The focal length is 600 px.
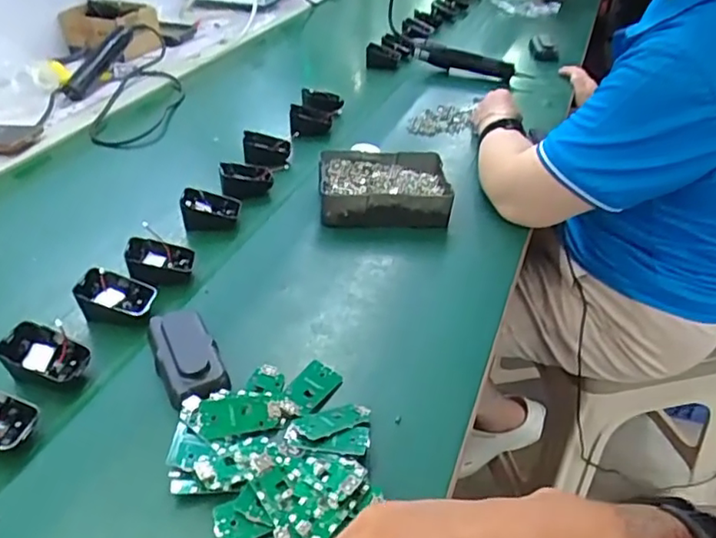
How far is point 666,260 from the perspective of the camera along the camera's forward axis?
0.757m

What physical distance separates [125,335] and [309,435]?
0.749 feet

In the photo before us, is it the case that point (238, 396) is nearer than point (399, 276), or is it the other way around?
point (238, 396)

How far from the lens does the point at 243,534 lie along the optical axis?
40.9 cm

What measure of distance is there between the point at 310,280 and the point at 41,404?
279 millimetres

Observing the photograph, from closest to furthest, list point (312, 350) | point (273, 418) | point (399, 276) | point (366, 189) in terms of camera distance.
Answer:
point (273, 418), point (312, 350), point (399, 276), point (366, 189)

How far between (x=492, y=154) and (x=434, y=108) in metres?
0.261

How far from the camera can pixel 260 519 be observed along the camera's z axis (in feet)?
1.357

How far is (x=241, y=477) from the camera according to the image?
17.19 inches

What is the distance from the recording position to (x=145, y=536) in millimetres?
406

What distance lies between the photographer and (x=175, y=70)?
1.197 meters

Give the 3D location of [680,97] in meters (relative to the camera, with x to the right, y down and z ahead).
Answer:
(0.326, -0.174, 0.605)

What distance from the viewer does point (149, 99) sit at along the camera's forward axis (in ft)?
3.810

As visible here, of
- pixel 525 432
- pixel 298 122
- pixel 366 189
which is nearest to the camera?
pixel 366 189

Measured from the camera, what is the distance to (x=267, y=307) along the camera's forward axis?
611 mm

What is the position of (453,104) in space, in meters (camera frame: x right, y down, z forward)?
(0.168, -0.289, 1.052)

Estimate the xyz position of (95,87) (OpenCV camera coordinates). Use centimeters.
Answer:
(-48.0, -33.2, 109.3)

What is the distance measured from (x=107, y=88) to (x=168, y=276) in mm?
631

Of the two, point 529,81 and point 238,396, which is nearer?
point 238,396

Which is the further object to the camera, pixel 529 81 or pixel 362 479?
pixel 529 81

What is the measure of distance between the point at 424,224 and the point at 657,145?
0.877ft

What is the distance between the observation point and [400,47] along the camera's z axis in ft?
4.098

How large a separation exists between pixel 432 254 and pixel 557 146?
18.7 cm
